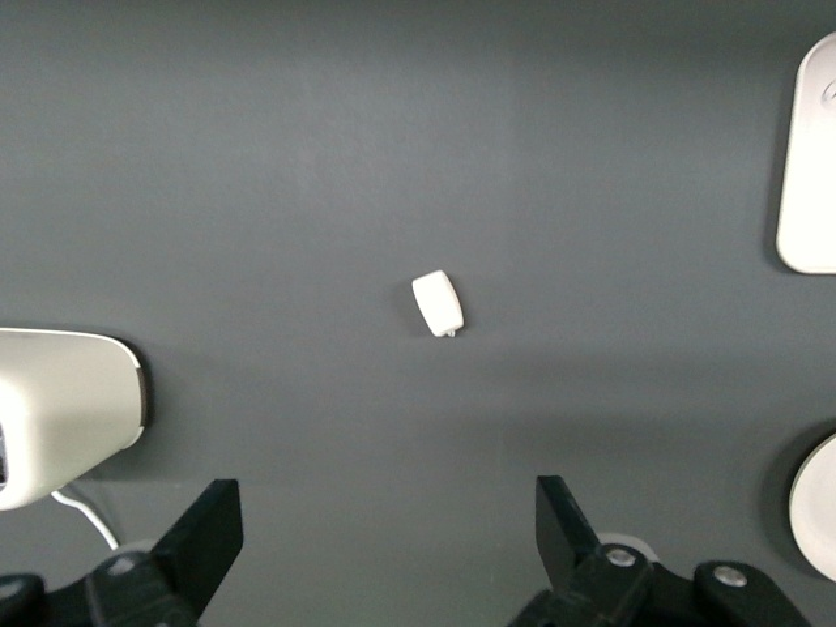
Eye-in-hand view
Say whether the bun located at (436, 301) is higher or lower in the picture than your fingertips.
In the picture, the bun located at (436, 301) appears higher than the fingertips.
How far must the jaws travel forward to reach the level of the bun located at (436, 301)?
Something like 0.349 m.
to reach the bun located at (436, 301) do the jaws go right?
yes
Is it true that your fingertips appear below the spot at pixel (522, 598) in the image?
No.
